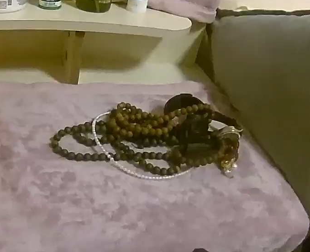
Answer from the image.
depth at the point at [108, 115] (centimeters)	40.0
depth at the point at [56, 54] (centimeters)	48.5
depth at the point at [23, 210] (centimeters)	26.2
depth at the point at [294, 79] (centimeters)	39.4
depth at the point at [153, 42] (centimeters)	54.0
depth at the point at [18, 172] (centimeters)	29.2
